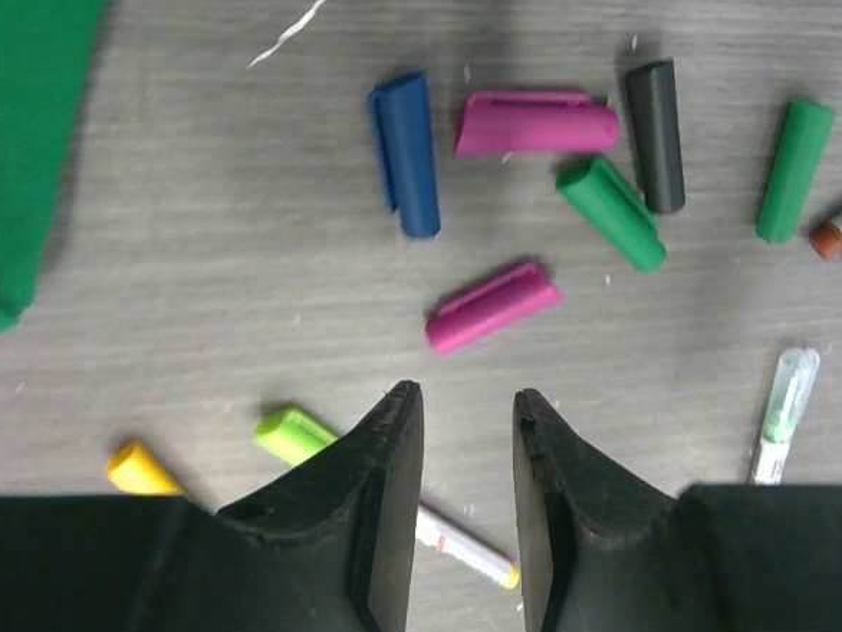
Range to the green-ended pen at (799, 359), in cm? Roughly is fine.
23 cm
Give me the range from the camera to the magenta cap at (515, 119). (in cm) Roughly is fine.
15 cm
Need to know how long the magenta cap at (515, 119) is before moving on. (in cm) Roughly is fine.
4 cm
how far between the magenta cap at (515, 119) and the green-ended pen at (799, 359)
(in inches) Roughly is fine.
6 in
